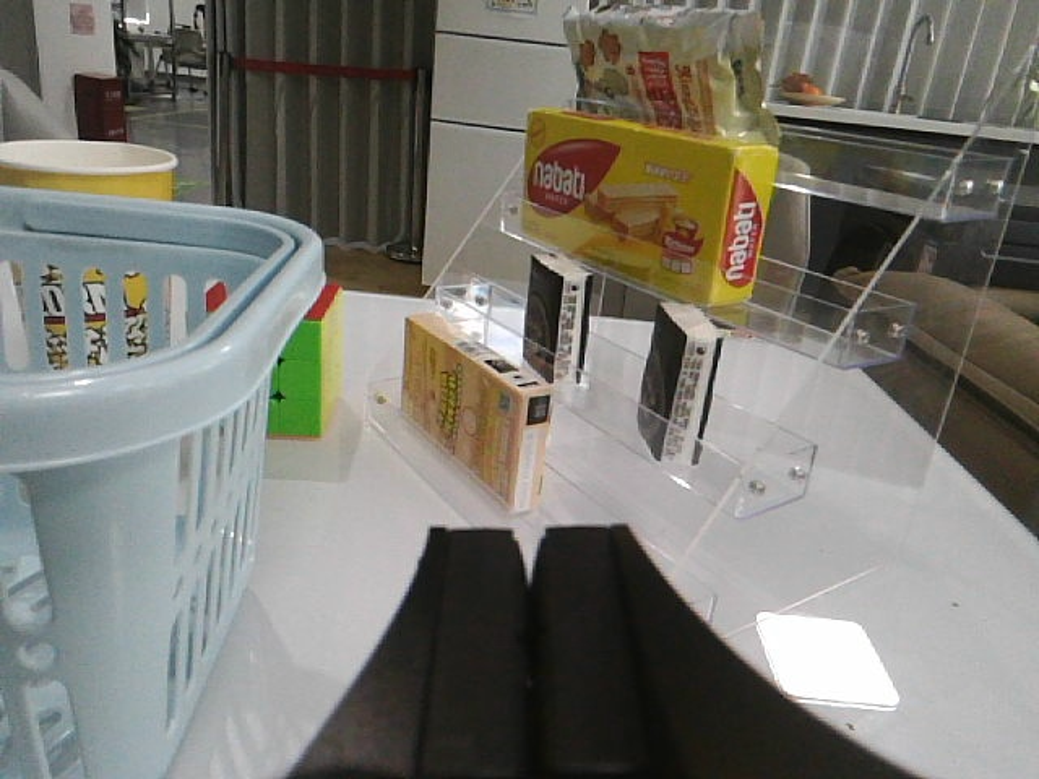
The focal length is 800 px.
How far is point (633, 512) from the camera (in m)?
0.53
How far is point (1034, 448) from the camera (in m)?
1.06
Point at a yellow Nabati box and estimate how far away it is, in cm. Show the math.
Position in the image: (661, 206)
Edges: (629, 277), (655, 126)
Span in pixels = √((655 - 629)² + (277 - 126)²) = 153 px
Actual span ≈ 9.3 cm
Depth = focal length · actual span / span in pixels = 800 · 9.3 / 153 = 48.6 cm
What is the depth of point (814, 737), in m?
0.07
